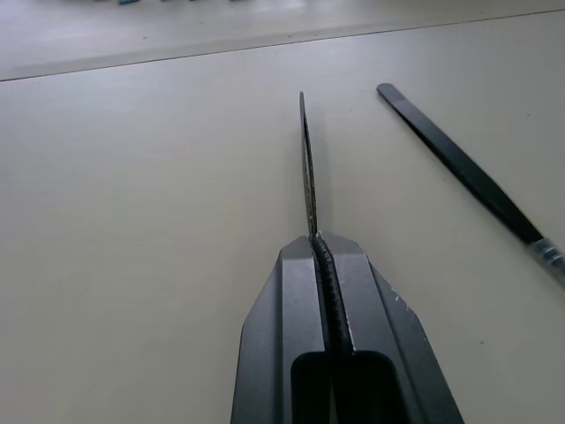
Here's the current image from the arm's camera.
- What depth does the camera see the point at <466, 220> at (millimeters)?
- 104mm.
- In this picture, how far from the camera is the point at <366, 29> (millimeters)?
- 185mm.
- 170mm — is the point at <459, 334> closer than that to the camera?
- Yep.
- Tell me how far into the scene the point at <488, 171> sits, measured from the camera. Report lengths in millimeters.
- 114mm.
- depth of the point at <351, 184>
Report lengths in millimeters.
- 113mm.
- hey which is further back, the point at <108, 74> or the point at <419, 186>
- The point at <108, 74>.
- What's the spatial distance between the point at <108, 74> and the point at <459, 334> (millimeters)?
- 195mm.
- how far apart the point at <419, 186> and the point at <366, 29>
Report lengths in millimeters.
- 115mm.
